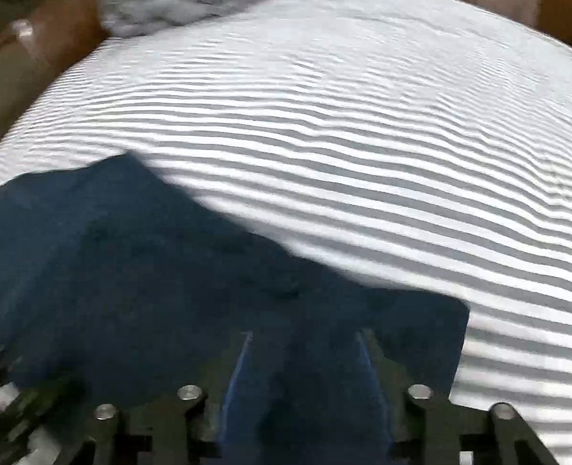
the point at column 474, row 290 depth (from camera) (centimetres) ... 18.1
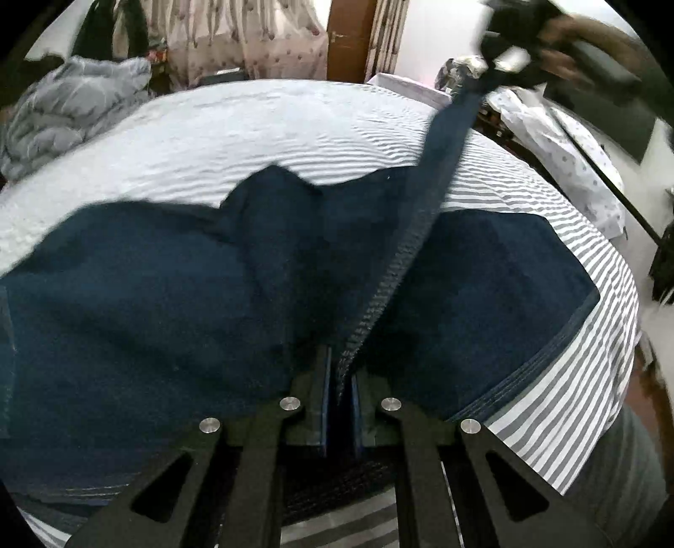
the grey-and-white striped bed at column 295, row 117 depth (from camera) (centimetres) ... 44.4
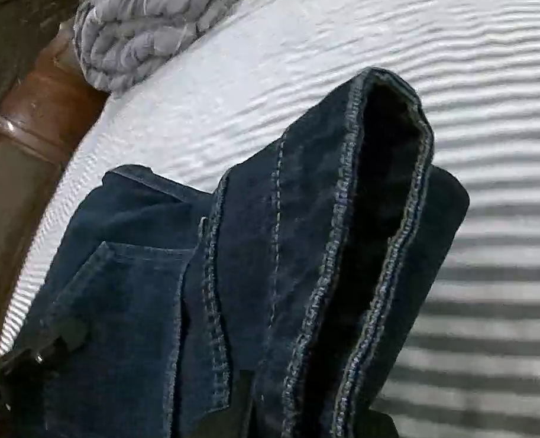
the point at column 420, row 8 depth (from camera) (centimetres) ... 32.1
